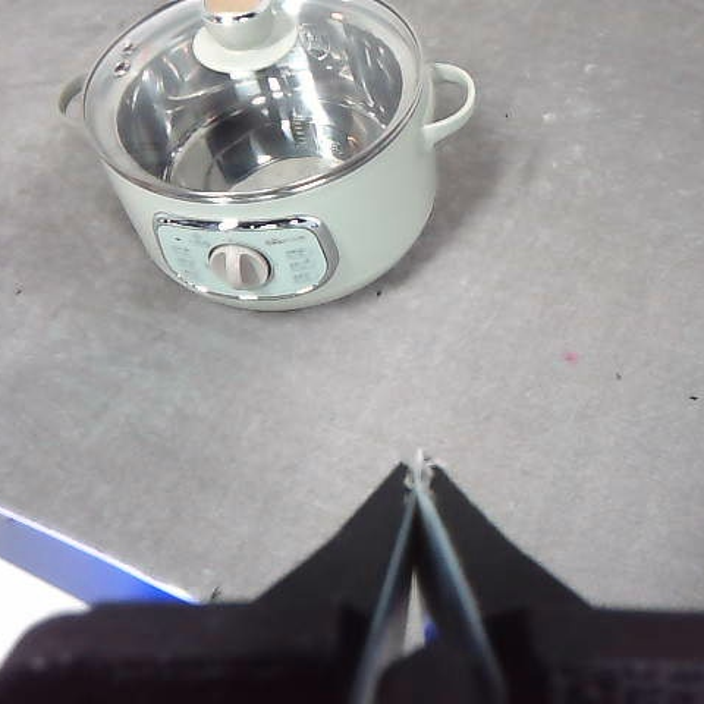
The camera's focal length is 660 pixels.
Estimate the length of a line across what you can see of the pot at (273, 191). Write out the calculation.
Physical span ≈ 23.3 cm
Edges: (134, 225), (420, 50)
Span in the image = √((420 − 134)² + (225 − 50)²) = 335 px
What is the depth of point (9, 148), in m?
0.638
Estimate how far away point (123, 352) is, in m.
0.512
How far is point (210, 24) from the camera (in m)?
0.486
